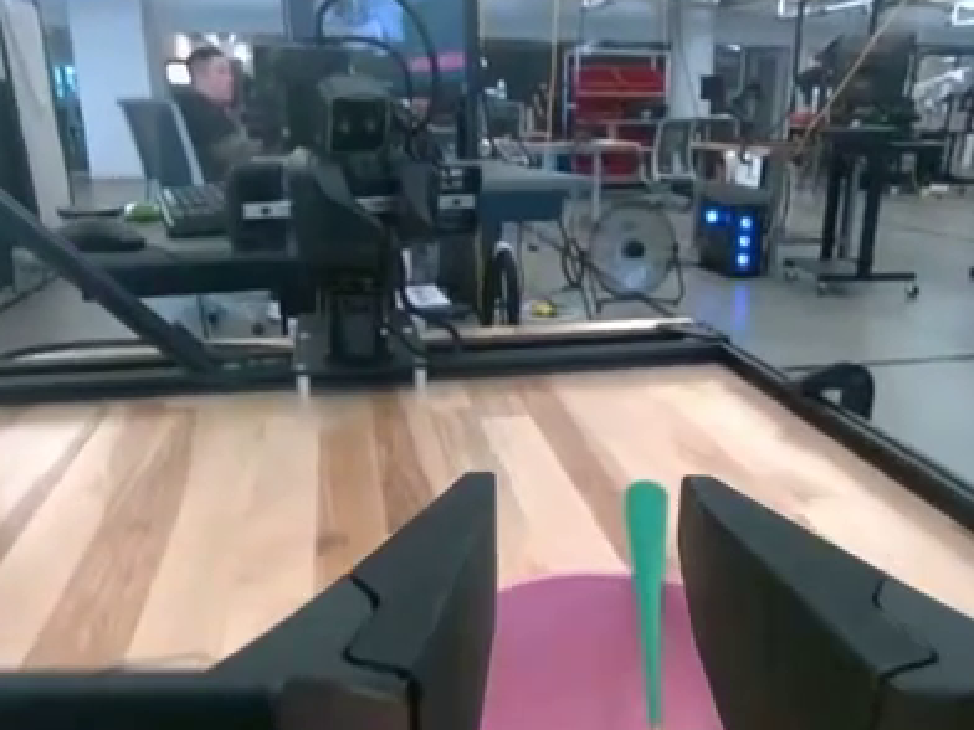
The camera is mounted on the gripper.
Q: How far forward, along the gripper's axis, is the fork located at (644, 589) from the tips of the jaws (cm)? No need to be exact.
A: 16
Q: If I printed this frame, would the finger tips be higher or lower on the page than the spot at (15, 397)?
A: lower
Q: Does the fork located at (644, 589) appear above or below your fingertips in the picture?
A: below
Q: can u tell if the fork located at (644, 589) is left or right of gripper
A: right
